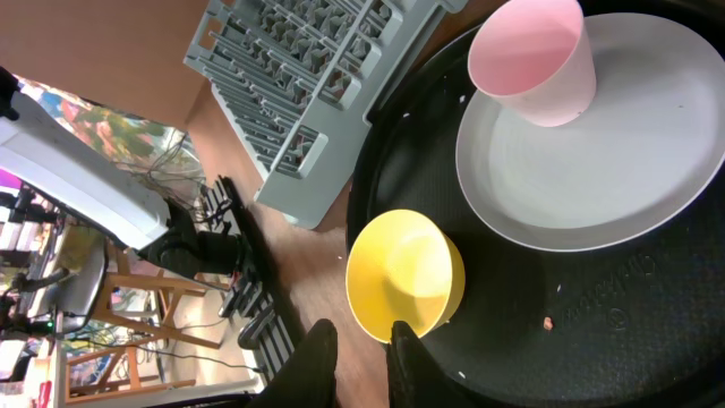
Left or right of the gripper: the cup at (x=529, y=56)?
Right
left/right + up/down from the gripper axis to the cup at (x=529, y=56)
11.6cm right; 5.9cm up
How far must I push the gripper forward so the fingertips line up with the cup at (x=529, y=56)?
20.0cm
